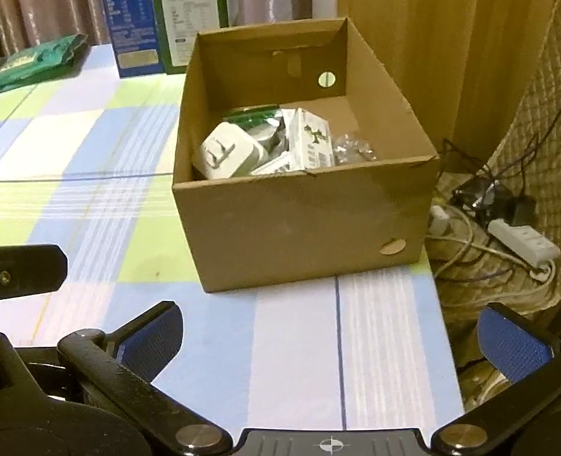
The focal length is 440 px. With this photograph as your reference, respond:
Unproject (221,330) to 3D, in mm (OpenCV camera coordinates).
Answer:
(-52, 88, 383)

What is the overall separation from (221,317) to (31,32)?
1.68 metres

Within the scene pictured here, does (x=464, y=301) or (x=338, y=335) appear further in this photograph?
(x=464, y=301)

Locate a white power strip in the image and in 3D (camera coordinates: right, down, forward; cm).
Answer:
(525,242), at (45.3, 3.2, 75.4)

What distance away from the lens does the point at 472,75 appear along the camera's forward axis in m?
0.89

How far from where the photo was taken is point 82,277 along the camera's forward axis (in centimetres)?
43.1

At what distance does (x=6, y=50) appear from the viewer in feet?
4.92

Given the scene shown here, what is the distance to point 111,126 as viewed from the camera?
0.62 metres

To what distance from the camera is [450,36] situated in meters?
0.83

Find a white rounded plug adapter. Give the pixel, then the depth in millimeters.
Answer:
(226,151), 416 millimeters

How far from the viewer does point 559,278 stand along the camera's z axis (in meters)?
0.69

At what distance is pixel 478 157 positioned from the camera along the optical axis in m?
1.03

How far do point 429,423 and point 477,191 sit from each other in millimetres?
690

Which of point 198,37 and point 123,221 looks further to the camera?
point 198,37

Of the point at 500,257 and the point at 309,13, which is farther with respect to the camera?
the point at 309,13

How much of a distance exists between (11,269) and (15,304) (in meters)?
0.33

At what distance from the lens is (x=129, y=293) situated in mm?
416

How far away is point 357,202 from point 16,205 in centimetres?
43.5

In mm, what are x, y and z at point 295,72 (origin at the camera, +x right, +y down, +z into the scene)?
(18, -214, 597)
